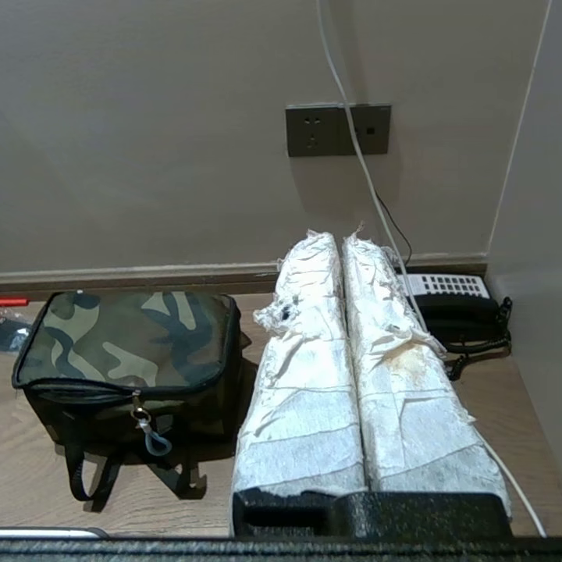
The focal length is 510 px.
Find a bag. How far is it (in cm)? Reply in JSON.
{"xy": [128, 361], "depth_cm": 74.4}
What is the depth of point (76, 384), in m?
0.719
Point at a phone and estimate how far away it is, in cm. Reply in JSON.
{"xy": [465, 317], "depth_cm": 95.2}
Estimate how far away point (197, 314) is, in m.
0.804
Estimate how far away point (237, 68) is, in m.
0.784
